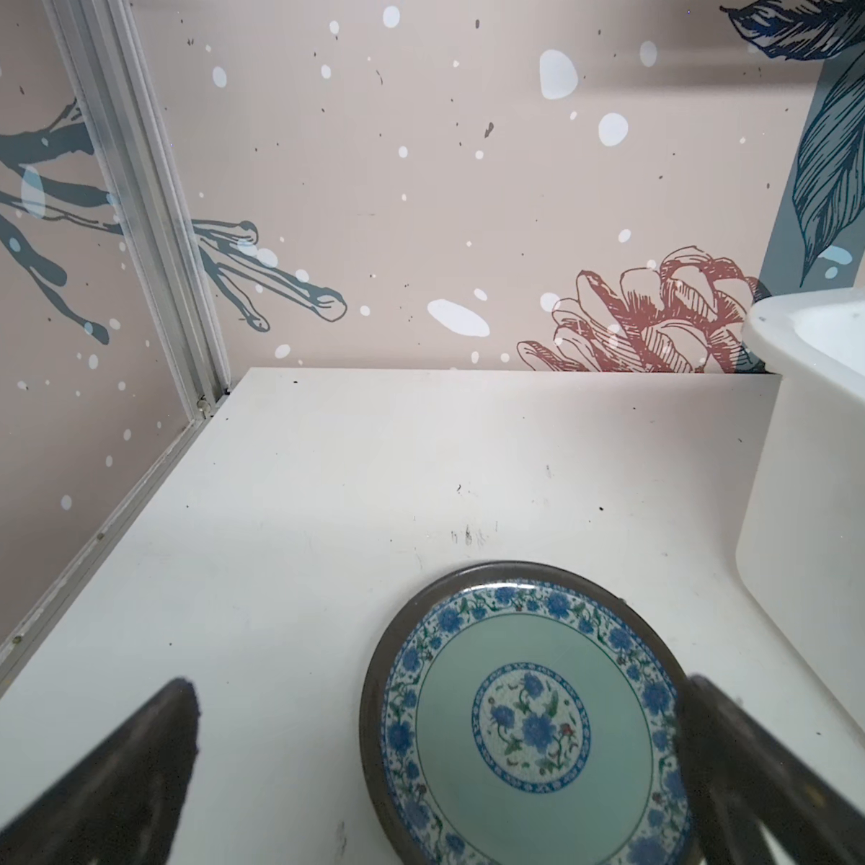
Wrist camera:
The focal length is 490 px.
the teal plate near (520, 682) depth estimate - 241 mm
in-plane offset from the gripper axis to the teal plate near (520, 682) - right: 45 mm, down: 128 mm
